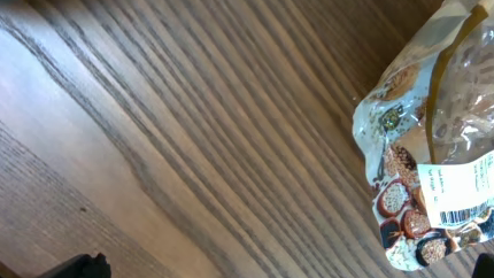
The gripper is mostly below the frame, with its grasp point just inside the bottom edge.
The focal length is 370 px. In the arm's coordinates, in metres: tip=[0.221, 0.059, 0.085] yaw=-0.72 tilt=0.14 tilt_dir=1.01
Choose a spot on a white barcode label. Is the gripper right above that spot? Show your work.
White barcode label: at (462, 186)
Going straight down, the gripper lands at: (289, 145)
Offset right in the image ≈ 0.078 m
Offset up in the image ≈ -0.009 m
Image right, in the arm's axes = (cos(yaw), sin(yaw)) = (cos(-0.72), sin(-0.72)) = (0.752, -0.659)
Image up, in the arm's axes = (-sin(yaw), cos(yaw)) = (0.659, 0.752)
Move = offset right * image right + offset up * image up = 0.078 * (0.752, -0.659) + (-0.009) * (0.659, 0.752) = (0.053, -0.058) m
Target = tip + move = (0.221, 0.059) + (0.053, -0.058) = (0.274, 0.001) m
Distance to move = sqrt(0.053^2 + (-0.058)^2) = 0.079 m
Lined up (within 0.02 m)? 0.079 >= 0.02, so no
